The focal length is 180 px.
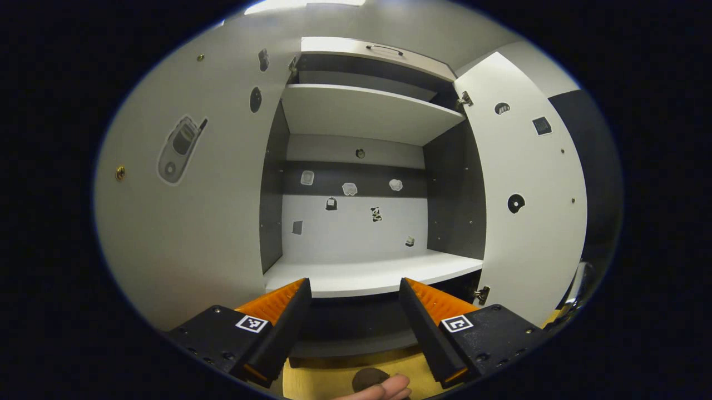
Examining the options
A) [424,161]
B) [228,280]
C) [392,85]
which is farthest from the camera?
[424,161]

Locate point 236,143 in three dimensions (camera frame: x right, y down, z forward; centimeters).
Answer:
(-11.9, -6.8, 14.1)

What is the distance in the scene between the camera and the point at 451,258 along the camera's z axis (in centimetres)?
40.6

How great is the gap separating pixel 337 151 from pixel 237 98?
1.408 feet

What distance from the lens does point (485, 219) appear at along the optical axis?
13.07 inches

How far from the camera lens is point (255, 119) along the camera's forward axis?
0.172m

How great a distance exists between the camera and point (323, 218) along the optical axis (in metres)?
0.504

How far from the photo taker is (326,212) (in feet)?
1.664

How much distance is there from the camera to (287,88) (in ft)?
0.952

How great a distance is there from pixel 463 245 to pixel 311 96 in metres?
0.572

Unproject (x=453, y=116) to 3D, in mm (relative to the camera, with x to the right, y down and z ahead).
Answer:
(270, -273, 381)

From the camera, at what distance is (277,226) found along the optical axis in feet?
1.409

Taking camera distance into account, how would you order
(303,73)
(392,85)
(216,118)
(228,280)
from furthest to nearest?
1. (392,85)
2. (303,73)
3. (228,280)
4. (216,118)

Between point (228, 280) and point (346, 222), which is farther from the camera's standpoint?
point (346, 222)

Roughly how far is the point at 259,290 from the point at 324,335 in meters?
0.243

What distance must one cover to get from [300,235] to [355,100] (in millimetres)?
433

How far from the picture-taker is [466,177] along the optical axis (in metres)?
0.401

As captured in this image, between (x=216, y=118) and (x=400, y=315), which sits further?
(x=400, y=315)

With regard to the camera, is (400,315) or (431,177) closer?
(400,315)

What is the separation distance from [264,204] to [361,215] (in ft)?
0.970

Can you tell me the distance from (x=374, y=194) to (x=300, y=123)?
0.331 metres

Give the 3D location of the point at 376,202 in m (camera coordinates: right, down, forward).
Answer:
(0.066, -0.003, 0.543)

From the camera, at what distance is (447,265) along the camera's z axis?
1.133ft
